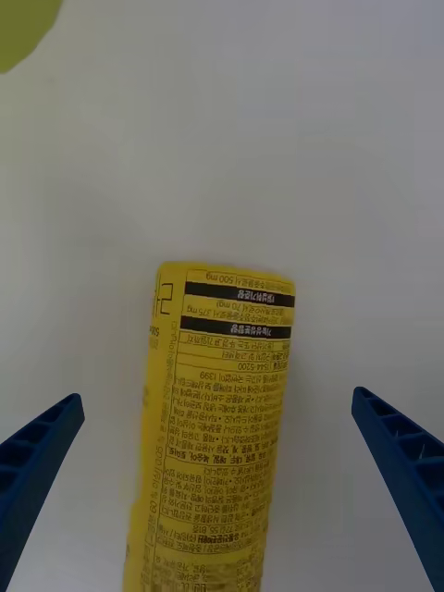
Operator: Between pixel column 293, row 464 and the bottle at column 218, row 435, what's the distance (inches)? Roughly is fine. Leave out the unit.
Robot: 3
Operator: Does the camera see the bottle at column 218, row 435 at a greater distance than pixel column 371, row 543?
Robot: No
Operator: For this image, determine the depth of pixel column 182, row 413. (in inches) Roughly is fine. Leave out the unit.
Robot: 5
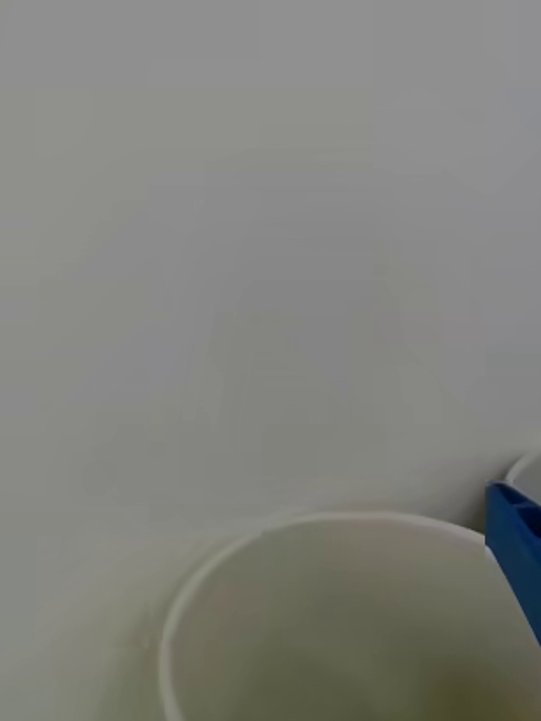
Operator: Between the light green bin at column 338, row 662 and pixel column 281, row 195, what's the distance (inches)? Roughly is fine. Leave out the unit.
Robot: 11
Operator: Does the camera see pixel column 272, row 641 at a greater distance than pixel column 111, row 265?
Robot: Yes
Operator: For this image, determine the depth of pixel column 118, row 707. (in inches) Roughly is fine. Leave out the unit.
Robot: 15
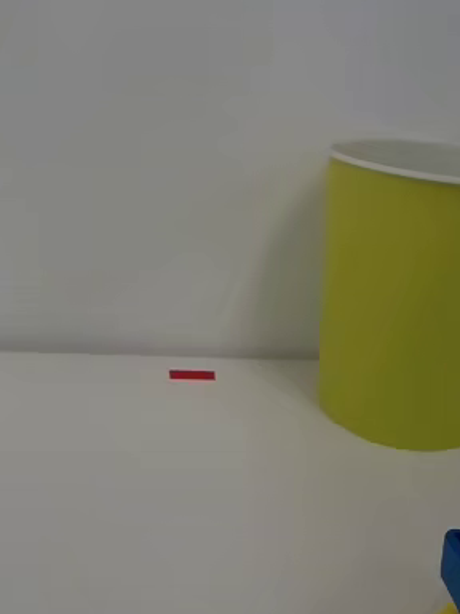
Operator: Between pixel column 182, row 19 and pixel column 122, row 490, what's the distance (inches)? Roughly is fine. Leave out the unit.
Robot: 15
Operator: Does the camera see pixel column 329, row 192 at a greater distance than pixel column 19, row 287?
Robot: No
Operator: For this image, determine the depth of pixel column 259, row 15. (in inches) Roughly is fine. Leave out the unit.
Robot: 22
